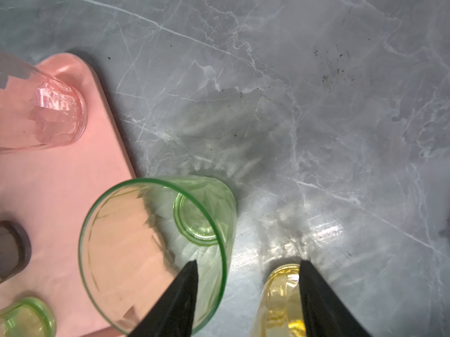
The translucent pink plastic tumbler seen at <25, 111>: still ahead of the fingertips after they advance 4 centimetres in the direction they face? Yes.
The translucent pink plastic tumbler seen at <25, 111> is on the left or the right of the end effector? Left, as far as I can tell.
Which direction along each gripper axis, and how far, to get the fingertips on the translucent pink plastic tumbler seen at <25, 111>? Move the gripper 17.1 centimetres left, 5.6 centimetres up and 8.5 centimetres forward.
